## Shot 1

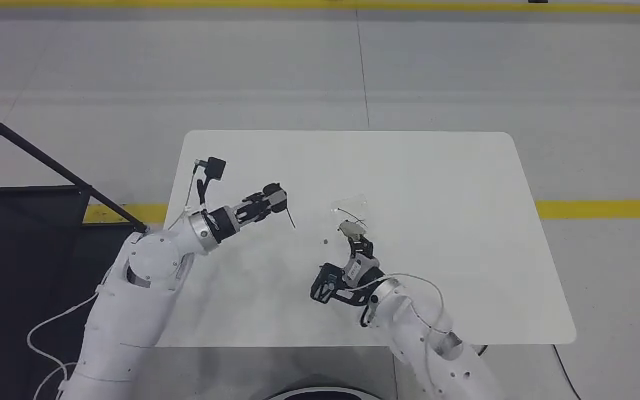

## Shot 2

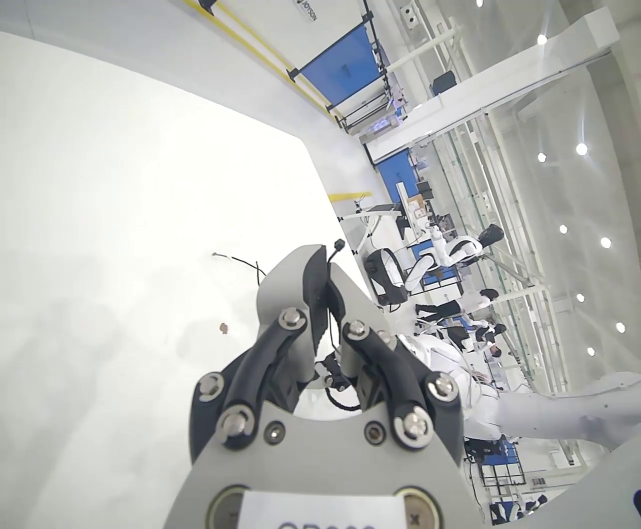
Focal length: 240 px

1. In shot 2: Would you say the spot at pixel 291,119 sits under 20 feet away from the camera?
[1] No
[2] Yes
2
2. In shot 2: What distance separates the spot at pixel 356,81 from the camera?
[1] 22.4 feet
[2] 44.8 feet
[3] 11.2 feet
3
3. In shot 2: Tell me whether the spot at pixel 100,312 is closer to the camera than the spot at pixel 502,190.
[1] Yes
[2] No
1
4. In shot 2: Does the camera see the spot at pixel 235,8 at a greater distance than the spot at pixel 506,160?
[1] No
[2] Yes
1
